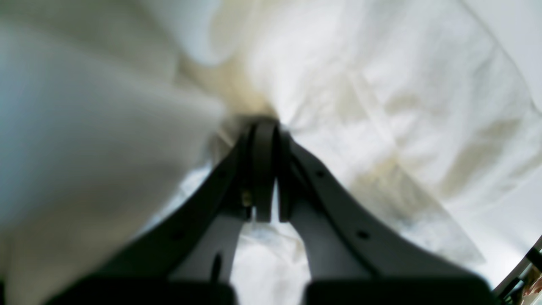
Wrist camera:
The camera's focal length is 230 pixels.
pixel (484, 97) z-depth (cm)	15.5
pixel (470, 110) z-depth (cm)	15.8
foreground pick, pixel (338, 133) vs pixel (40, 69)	pixel (40, 69)
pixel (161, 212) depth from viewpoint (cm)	13.8
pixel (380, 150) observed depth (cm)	15.7
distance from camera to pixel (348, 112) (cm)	13.9
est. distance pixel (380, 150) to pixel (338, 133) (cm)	3.7
